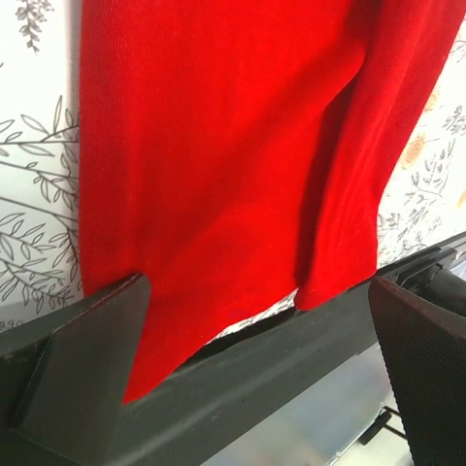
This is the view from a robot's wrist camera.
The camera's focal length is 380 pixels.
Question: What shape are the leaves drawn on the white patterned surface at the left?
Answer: They are small, narrow ovals with pointed tips, set along thin stems.

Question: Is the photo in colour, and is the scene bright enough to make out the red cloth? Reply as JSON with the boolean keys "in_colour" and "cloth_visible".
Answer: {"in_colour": true, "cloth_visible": true}

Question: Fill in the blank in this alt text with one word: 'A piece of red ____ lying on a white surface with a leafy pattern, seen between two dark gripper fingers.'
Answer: fabric

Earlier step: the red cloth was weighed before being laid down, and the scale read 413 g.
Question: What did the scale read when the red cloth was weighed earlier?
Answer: 413 g

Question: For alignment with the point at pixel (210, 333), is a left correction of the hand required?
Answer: yep

